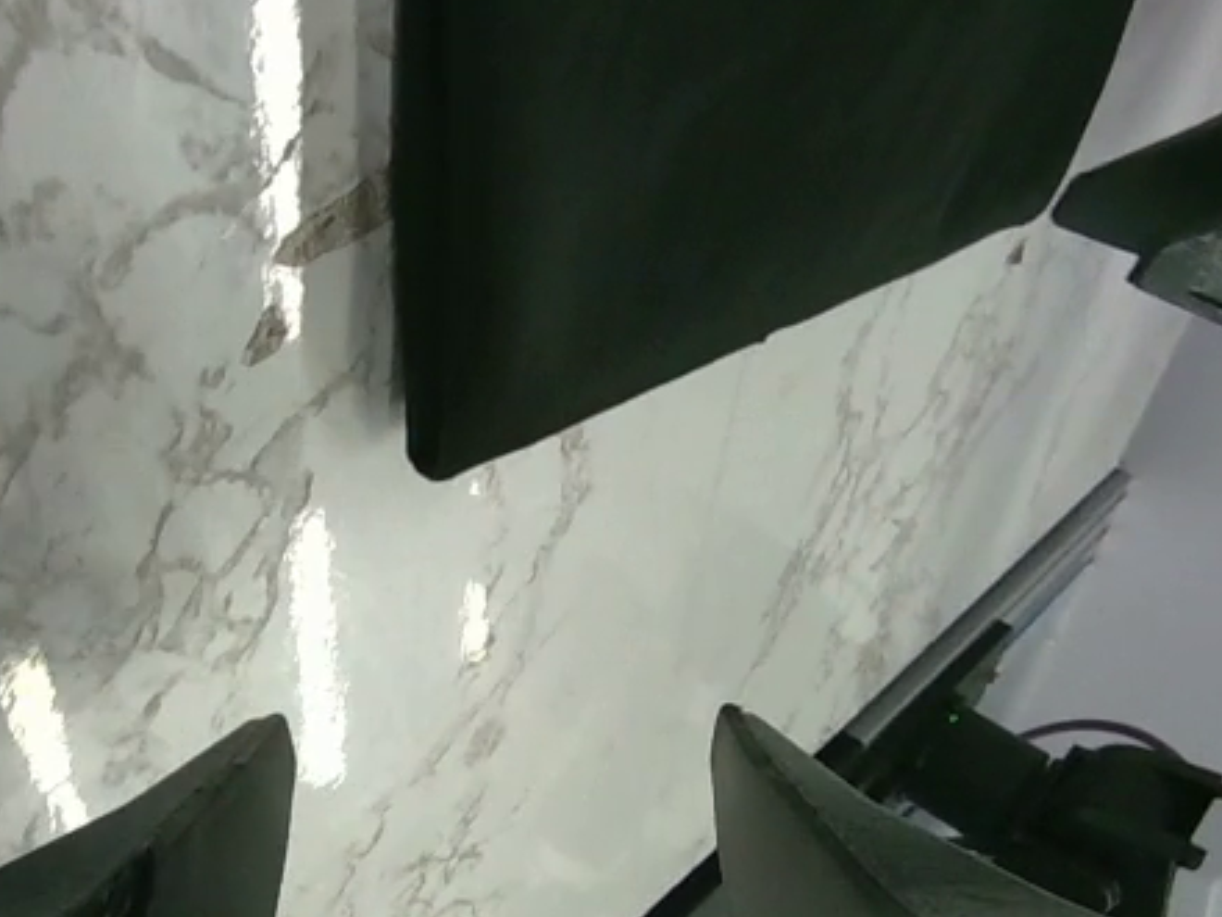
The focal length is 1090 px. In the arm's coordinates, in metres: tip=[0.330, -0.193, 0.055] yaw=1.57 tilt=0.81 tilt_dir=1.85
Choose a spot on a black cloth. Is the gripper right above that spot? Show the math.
Black cloth: at (673, 143)
Going straight down, the gripper lands at: (289, 585)
Gap right in the image ≈ 0.074 m
Gap up in the image ≈ 0.055 m
Image right, in the arm's axes = (cos(yaw), sin(yaw)) = (cos(1.57), sin(1.57)) = (0.001, 1.000)
Image up, in the arm's axes = (-sin(yaw), cos(yaw)) = (-1.000, 0.001)
Move = gap right · image right + gap up · image up = 0.074 · (0.001, 1.000) + 0.055 · (-1.000, 0.001) = (-0.055, 0.074) m
New position = tip + move = (0.330, -0.193) + (-0.055, 0.074) = (0.275, -0.119) m
Distance to move = √((-0.055)² + 0.074²) = 0.092 m
Lined up (within 0.02 m)? 0.092 ≥ 0.02, so no
